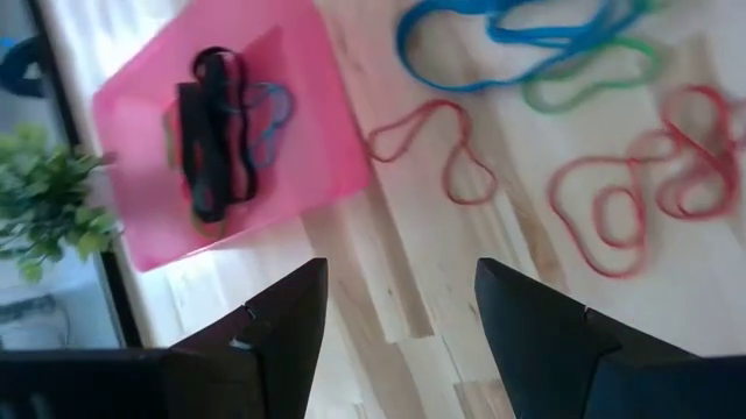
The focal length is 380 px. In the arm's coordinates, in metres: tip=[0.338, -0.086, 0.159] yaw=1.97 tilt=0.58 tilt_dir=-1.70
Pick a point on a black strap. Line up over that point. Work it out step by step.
Black strap: pixel (208, 111)
Where the gripper would land: (515, 226)
Gap right in the image ≈ -0.272 m
Gap up in the image ≈ 0.101 m
Image right, in the arm's axes = (cos(yaw), sin(yaw)) = (cos(1.97), sin(1.97)) = (-0.389, 0.921)
Image up, in the arm's axes = (-sin(yaw), cos(yaw)) = (-0.921, -0.389)
Move = gap right × image right + gap up × image up = -0.272 × (-0.389, 0.921) + 0.101 × (-0.921, -0.389) = (0.013, -0.290) m
Target = tip + move = (0.338, -0.086) + (0.013, -0.290) = (0.351, -0.376) m
Length of the move = √(0.013² + (-0.290)²) = 0.290 m
Lined up already (within 0.02 m)? 0.290 ≥ 0.02, so no
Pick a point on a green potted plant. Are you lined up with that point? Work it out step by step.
Green potted plant: pixel (50, 221)
Where the gripper would land: (515, 226)
Gap right in the image ≈ -0.416 m
Gap up in the image ≈ -0.004 m
Image right, in the arm's axes = (cos(yaw), sin(yaw)) = (cos(1.97), sin(1.97)) = (-0.389, 0.921)
Image up, in the arm's axes = (-sin(yaw), cos(yaw)) = (-0.921, -0.389)
Move = gap right × image right + gap up × image up = -0.416 × (-0.389, 0.921) + (-0.004) × (-0.921, -0.389) = (0.166, -0.382) m
Target = tip + move = (0.338, -0.086) + (0.166, -0.382) = (0.504, -0.468) m
Length of the move = √(0.166² + (-0.382)²) = 0.417 m
Lined up (within 0.02 m)? 0.417 ≥ 0.02, so no
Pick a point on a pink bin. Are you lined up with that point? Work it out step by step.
Pink bin: pixel (273, 29)
Where the gripper would land: (515, 226)
Gap right in the image ≈ -0.206 m
Gap up in the image ≈ 0.168 m
Image right, in the arm's axes = (cos(yaw), sin(yaw)) = (cos(1.97), sin(1.97)) = (-0.389, 0.921)
Image up, in the arm's axes = (-sin(yaw), cos(yaw)) = (-0.921, -0.389)
Move = gap right × image right + gap up × image up = -0.206 × (-0.389, 0.921) + 0.168 × (-0.921, -0.389) = (-0.075, -0.255) m
Target = tip + move = (0.338, -0.086) + (-0.075, -0.255) = (0.263, -0.341) m
Length of the move = √((-0.075)² + (-0.255)²) = 0.266 m
Lined up (within 0.02 m)? 0.266 ≥ 0.02, so no
